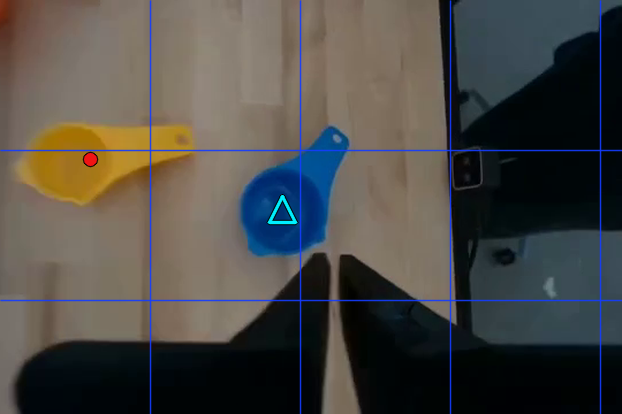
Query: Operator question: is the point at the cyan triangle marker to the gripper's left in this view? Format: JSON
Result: {"result": true}
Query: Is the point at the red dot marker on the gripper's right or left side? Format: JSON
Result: {"result": "left"}
